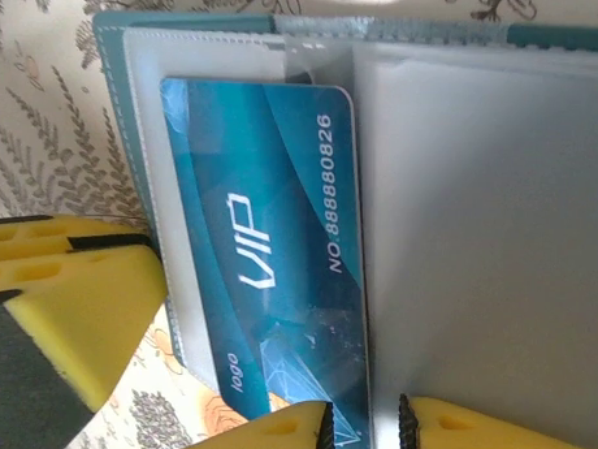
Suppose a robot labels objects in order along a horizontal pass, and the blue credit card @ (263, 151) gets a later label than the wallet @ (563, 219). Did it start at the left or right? right
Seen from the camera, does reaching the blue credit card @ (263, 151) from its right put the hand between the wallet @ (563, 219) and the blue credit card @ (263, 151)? yes
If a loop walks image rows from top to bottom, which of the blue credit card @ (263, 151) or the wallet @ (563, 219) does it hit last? the wallet
